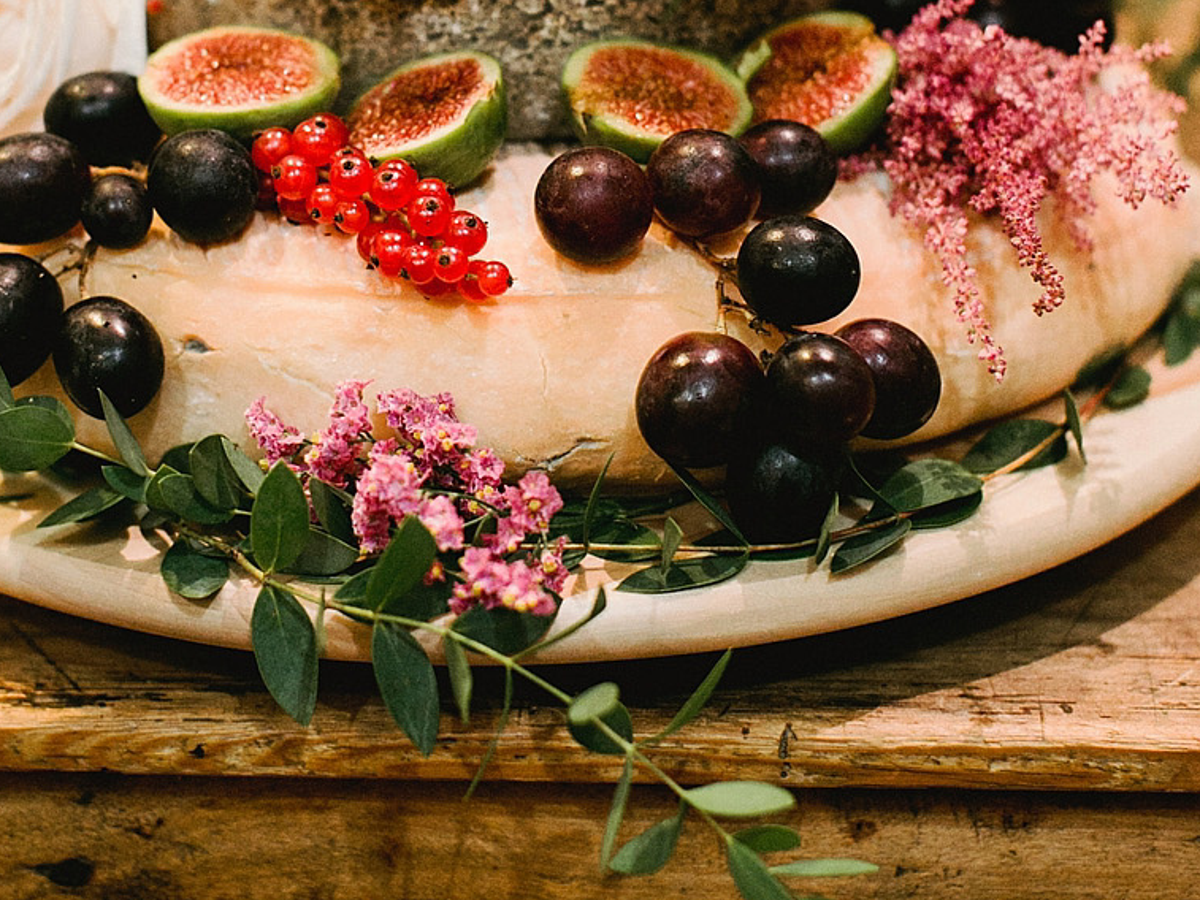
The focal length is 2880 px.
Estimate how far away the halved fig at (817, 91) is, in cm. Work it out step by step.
Edges: (737, 69), (897, 69)
Actual span ≈ 3.7 cm
Apparent span = 897 - 737 = 160 px
Depth = focal length * actual span / apparent span = 2880 * 3.7 / 160 = 66.6 cm
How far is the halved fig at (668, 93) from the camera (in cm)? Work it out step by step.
Edges: (568, 102), (750, 102)
Actual span ≈ 4.1 cm
Apparent span = 750 - 568 = 182 px
Depth = focal length * actual span / apparent span = 2880 * 4.1 / 182 = 64.9 cm
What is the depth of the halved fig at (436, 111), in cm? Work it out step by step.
Edges: (347, 119), (506, 119)
Actual span ≈ 3.6 cm
Apparent span = 506 - 347 = 159 px
Depth = focal length * actual span / apparent span = 2880 * 3.6 / 159 = 65.2 cm
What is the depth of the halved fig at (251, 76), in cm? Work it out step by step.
Edges: (140, 76), (339, 88)
Actual span ≈ 4.5 cm
Apparent span = sqrt((339 - 140)^2 + (88 - 76)^2) = 199 px
Depth = focal length * actual span / apparent span = 2880 * 4.5 / 199 = 65.1 cm
